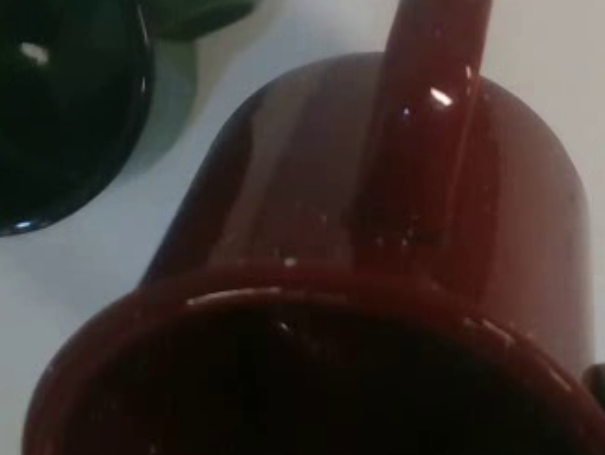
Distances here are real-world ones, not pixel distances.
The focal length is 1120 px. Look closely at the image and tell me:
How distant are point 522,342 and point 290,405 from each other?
9.4 cm

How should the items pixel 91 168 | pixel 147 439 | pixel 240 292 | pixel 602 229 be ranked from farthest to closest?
pixel 602 229 → pixel 91 168 → pixel 147 439 → pixel 240 292

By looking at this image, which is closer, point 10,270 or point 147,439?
point 147,439

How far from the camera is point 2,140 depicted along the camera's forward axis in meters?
0.368

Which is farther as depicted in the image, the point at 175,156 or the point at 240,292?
the point at 175,156

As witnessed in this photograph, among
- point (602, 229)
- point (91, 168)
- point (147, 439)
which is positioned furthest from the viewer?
point (602, 229)

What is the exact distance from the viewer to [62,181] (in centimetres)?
33.4

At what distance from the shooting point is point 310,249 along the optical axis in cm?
14.2

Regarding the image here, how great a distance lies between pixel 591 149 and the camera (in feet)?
1.128

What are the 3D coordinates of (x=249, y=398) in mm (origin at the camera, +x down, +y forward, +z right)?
(34, 222, -10)

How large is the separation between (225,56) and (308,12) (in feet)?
0.098

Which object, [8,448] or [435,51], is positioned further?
[8,448]

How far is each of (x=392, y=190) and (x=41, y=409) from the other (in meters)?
0.056

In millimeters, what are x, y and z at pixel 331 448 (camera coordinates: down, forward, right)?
(44, 220, 6)

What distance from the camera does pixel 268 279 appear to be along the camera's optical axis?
136 millimetres

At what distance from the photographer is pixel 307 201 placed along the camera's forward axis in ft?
0.507

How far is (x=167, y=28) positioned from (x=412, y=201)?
22.0cm

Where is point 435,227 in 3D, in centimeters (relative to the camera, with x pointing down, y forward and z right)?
(0.0, 14.6, 1.7)

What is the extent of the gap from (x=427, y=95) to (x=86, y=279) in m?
0.240

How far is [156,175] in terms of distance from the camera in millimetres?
364

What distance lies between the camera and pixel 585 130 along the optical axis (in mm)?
344

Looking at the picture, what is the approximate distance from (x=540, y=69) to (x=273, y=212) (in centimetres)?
21.1

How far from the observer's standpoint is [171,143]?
0.362 meters
